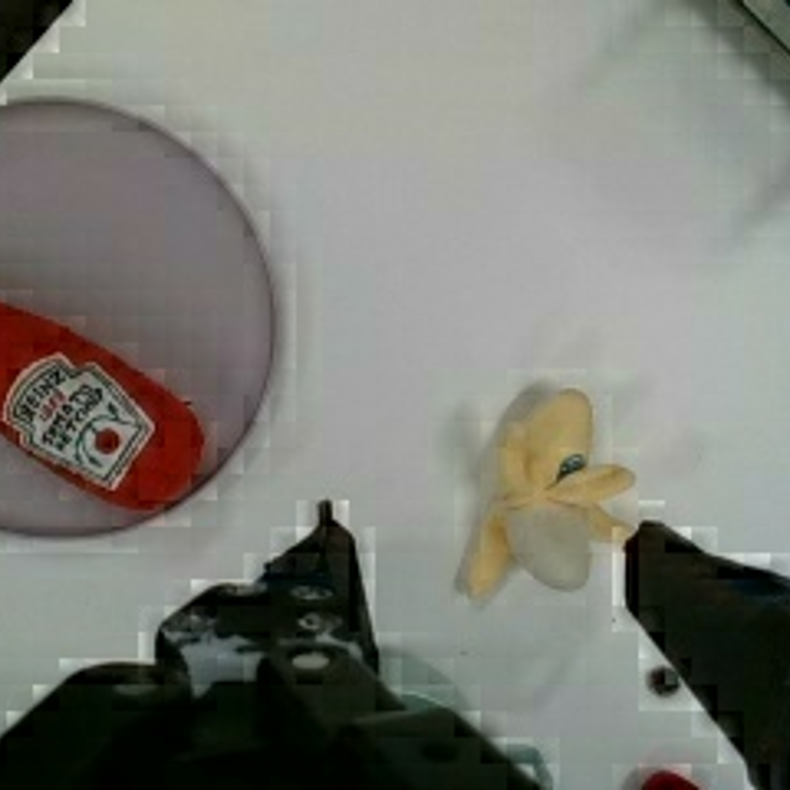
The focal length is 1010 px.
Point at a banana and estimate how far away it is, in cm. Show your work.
Pixel: (541, 495)
Edge pixels: (541, 577), (586, 402)
Size in the image = sqrt((586 - 541)^2 + (577 - 402)^2) = 181 px
True size: about 10.4 cm
Distance = focal length * true size / size in the image = 1010 * 10.4 / 181 = 58.0 cm
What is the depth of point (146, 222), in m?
0.57
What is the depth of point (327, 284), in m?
0.59
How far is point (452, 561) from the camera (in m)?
0.59
